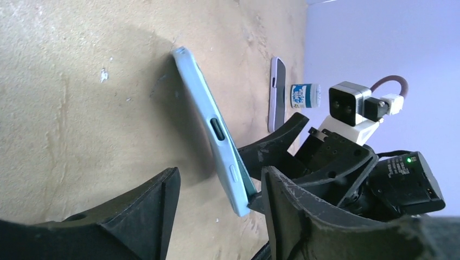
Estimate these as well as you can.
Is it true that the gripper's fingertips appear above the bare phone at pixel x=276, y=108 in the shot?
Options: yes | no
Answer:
no
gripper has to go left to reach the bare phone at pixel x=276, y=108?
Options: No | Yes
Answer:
No
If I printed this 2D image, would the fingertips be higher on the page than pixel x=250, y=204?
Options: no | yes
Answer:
yes
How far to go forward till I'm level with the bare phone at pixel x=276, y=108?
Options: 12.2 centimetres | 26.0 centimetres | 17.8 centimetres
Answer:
26.0 centimetres
